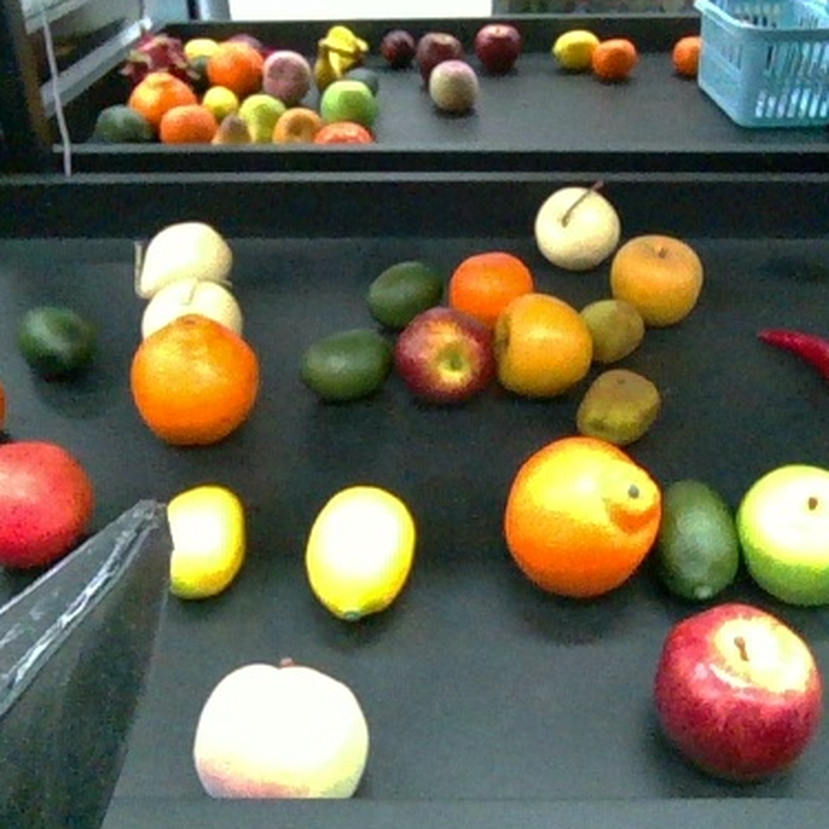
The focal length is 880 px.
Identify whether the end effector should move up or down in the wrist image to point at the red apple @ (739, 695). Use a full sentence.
Per the wrist feed, pointing the jaws at the red apple @ (739, 695) needs a move down.
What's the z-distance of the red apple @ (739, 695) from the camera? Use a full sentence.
From where the picture was taken, the red apple @ (739, 695) is about 43cm away.
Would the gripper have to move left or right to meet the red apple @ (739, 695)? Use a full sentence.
The red apple @ (739, 695) is positioned to the gripper's right.
